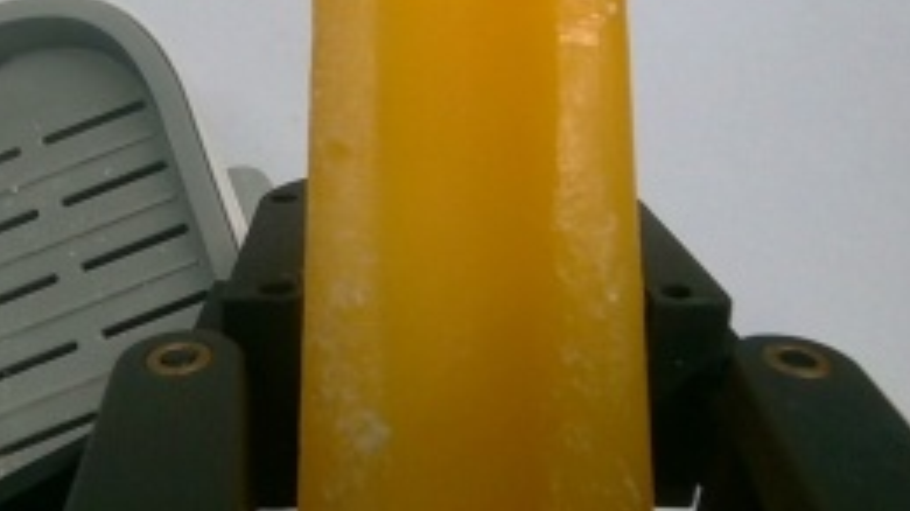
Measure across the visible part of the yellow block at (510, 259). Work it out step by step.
Actual span ≈ 3.3 cm
Opposite edges: (309, 259), (638, 259)
Apparent span = 638 - 309 = 329 px
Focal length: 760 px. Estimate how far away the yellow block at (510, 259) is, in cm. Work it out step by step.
Distance from the camera = focal length * actual span / apparent span = 760 * 3.3 / 329 = 7.6 cm
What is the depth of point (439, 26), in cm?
7.7
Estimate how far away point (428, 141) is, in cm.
7.6
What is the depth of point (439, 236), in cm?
7.5
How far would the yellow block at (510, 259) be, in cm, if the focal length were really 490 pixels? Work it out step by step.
Distance from the camera = focal length * actual span / apparent span = 490 * 3.3 / 329 = 4.9 cm
